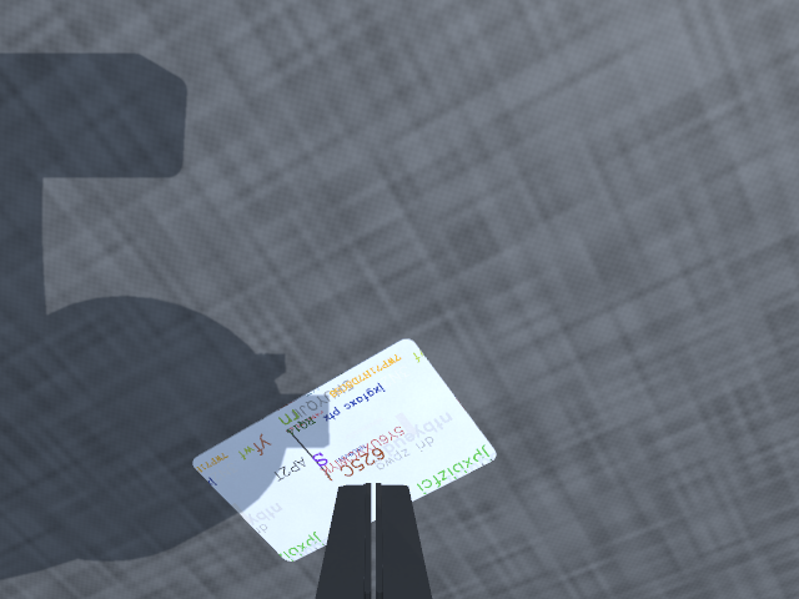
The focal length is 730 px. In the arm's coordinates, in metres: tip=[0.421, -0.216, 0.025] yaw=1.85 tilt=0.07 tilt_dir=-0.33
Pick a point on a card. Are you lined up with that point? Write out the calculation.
Card: pixel (346, 444)
Going straight down, the gripper lands at: (384, 291)
Error right in the image ~ -0.013 m
Error up in the image ~ -0.055 m
Image right, in the arm's axes = (cos(yaw), sin(yaw)) = (cos(1.85), sin(1.85)) = (-0.276, 0.961)
Image up, in the arm's axes = (-sin(yaw), cos(yaw)) = (-0.961, -0.276)
Move = error right * image right + error up * image up = -0.013 * (-0.276, 0.961) + (-0.055) * (-0.961, -0.276) = (0.056, 0.003) m
New position = tip + move = (0.421, -0.216) + (0.056, 0.003) = (0.477, -0.213) m
Distance to move = sqrt(0.056**2 + 0.003**2) = 0.056 m
Lined up (within 0.02 m)? 0.056 >= 0.02, so no
